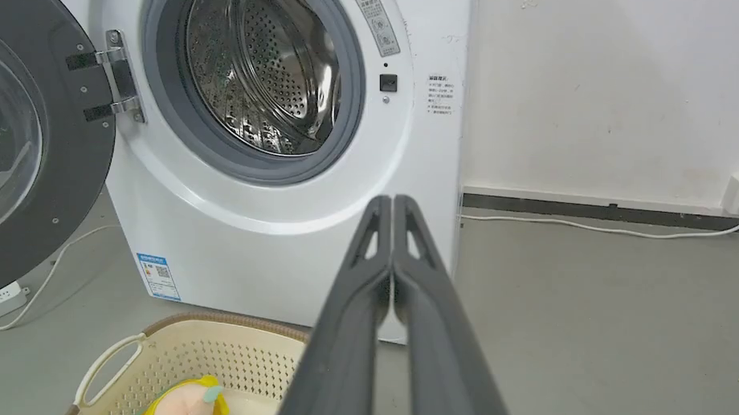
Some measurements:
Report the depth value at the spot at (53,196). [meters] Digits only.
0.556

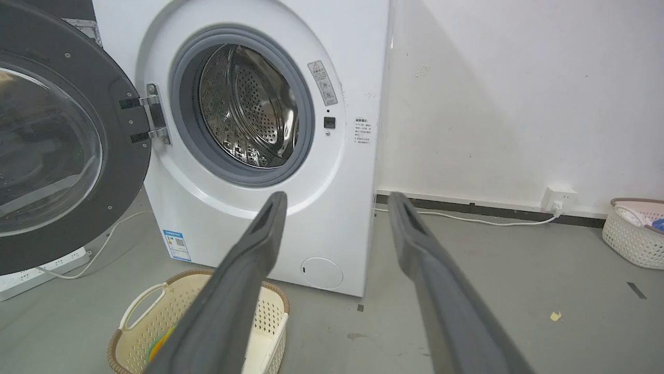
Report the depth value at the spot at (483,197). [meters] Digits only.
1.030

